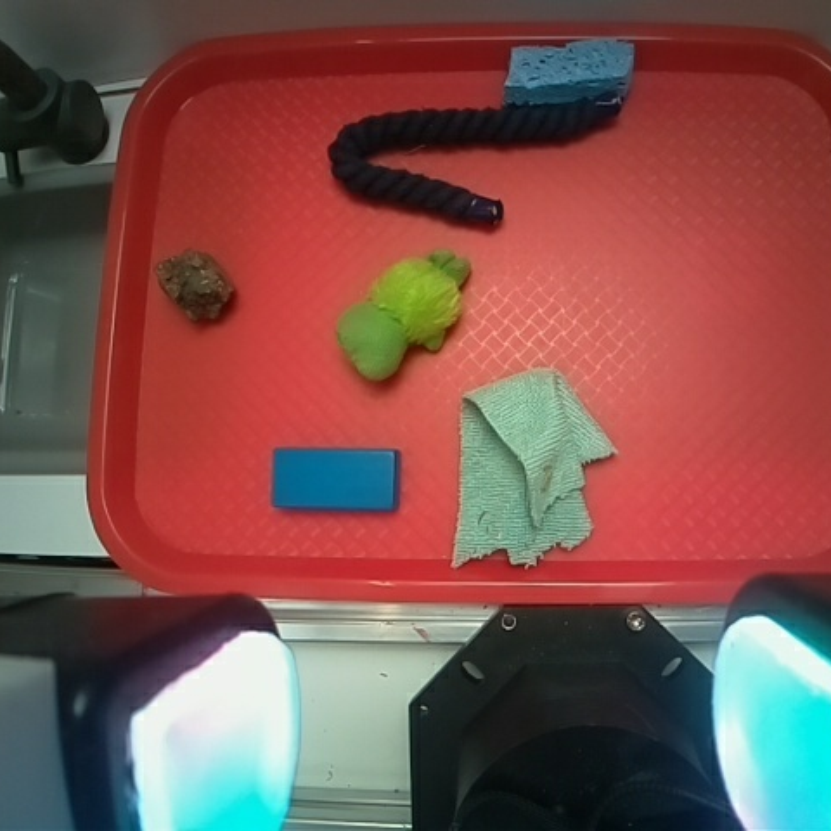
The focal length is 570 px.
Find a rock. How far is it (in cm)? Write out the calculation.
Location: (193, 283)
Edge pixels: (169, 257), (223, 311)
Size in pixels = √((223 - 169)² + (311 - 257)²) = 76 px
True size ≈ 3.7 cm
Depth = focal length · true size / size in pixels = 570 · 3.7 / 76 = 27.8 cm
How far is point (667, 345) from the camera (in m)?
0.295
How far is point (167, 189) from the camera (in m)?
0.314
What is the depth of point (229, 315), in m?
0.304
